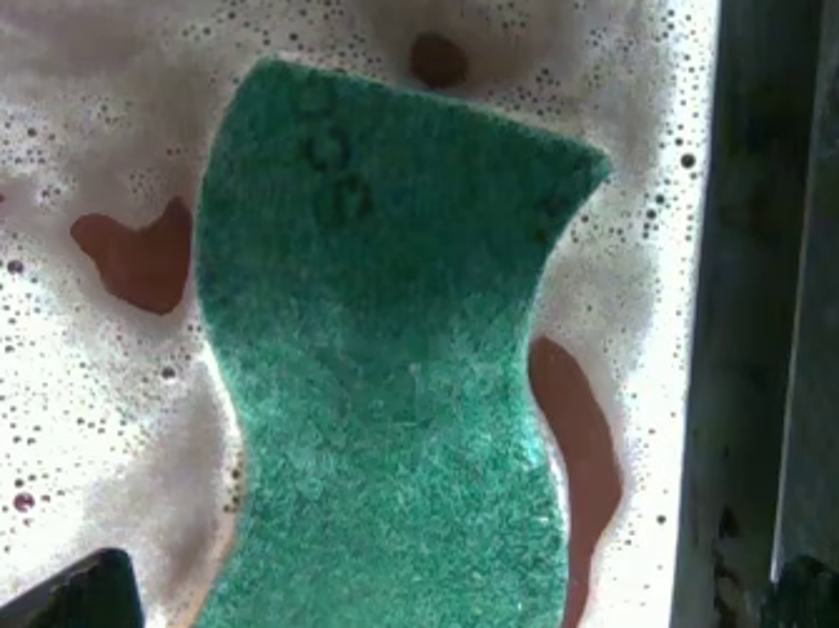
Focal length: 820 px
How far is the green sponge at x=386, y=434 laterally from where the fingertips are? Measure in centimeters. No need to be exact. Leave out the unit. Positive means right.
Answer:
-1
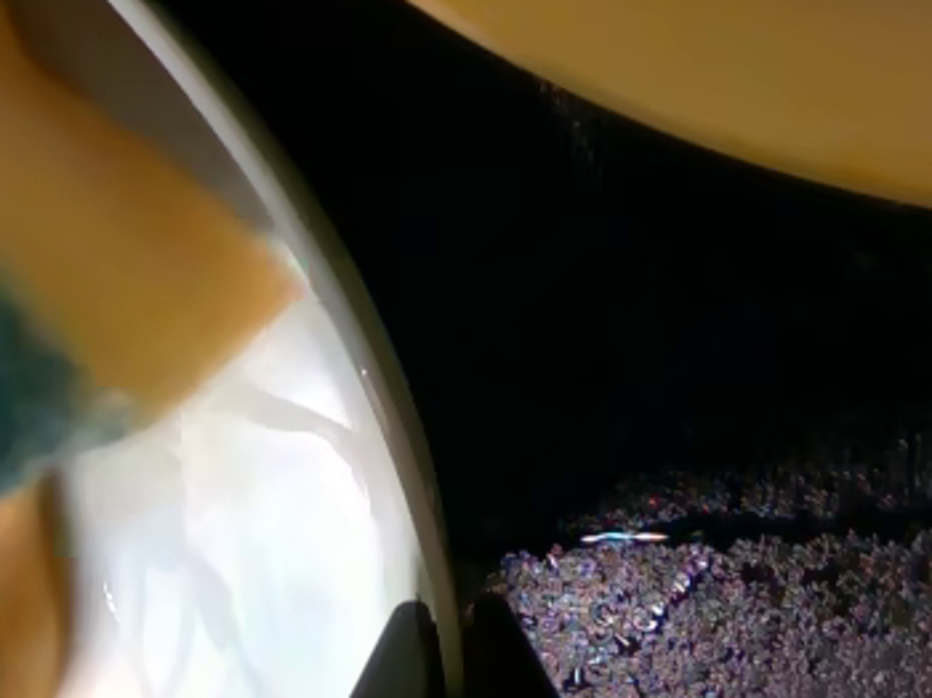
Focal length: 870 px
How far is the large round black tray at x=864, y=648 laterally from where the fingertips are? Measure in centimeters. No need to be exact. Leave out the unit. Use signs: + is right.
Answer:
+5
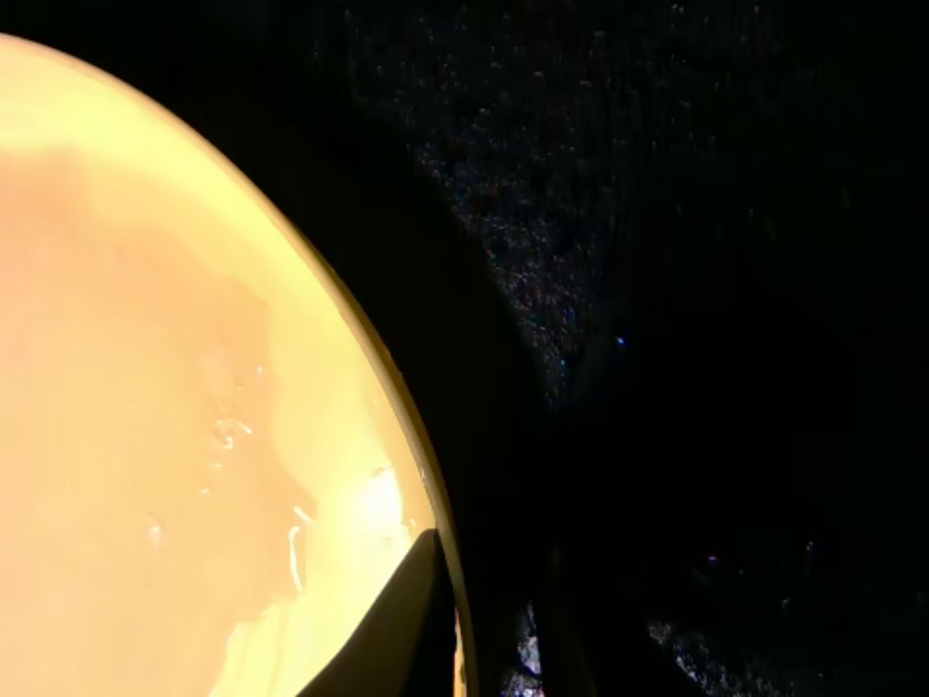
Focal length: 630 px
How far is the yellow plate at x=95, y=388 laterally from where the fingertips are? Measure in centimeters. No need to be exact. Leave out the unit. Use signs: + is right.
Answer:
-8
